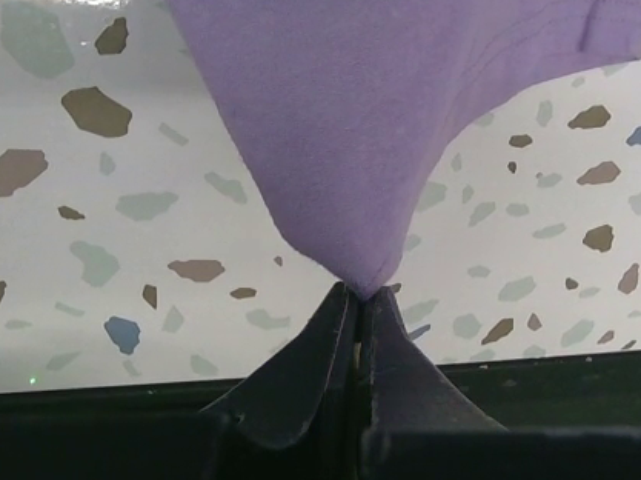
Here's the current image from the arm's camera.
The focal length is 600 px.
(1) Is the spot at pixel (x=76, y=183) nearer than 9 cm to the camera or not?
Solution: no
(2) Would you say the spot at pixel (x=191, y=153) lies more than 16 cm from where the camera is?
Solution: yes
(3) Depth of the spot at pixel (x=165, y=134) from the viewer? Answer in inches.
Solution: That's 8 in.
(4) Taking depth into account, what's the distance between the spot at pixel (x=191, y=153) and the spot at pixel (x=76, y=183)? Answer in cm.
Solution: I'd say 4 cm.
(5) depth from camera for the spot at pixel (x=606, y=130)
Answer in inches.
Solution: Somewhere near 9 in.
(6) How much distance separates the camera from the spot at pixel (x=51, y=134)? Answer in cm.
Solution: It's 20 cm away.
